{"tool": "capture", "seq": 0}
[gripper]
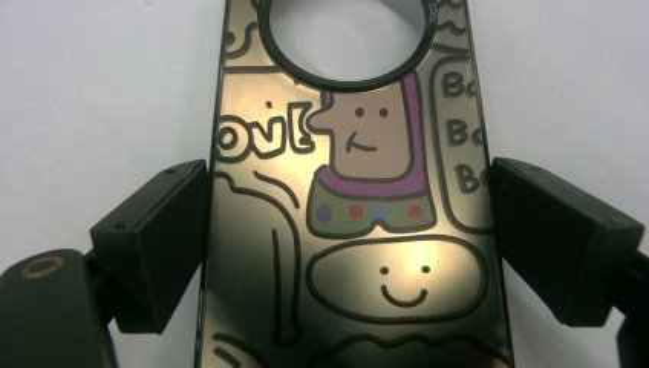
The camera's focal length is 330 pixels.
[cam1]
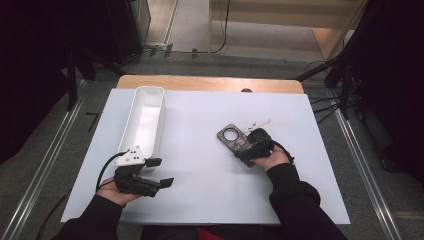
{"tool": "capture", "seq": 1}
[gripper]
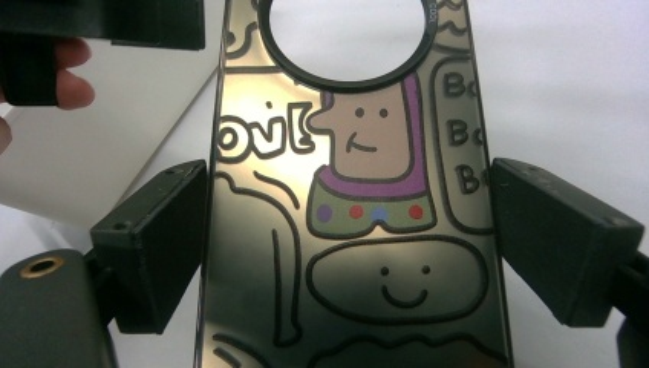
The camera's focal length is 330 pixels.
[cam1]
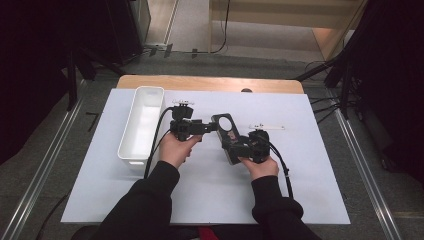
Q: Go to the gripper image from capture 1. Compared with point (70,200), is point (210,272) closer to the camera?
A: yes
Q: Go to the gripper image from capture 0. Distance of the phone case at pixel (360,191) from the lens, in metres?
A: approx. 0.086m
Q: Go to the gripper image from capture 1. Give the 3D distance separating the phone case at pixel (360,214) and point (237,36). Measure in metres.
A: approx. 0.061m
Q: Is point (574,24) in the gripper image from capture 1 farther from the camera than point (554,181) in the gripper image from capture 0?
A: yes
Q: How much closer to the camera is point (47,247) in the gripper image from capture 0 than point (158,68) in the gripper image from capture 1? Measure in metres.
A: 0.167m
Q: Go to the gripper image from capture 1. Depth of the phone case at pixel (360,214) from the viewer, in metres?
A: approx. 0.079m
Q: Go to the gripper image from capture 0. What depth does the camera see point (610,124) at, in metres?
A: approx. 0.100m
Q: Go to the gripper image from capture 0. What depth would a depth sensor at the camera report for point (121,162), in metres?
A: approx. 0.103m
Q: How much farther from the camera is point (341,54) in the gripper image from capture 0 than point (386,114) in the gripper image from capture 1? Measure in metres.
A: 0.025m
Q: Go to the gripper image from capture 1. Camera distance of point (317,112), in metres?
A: approx. 0.087m
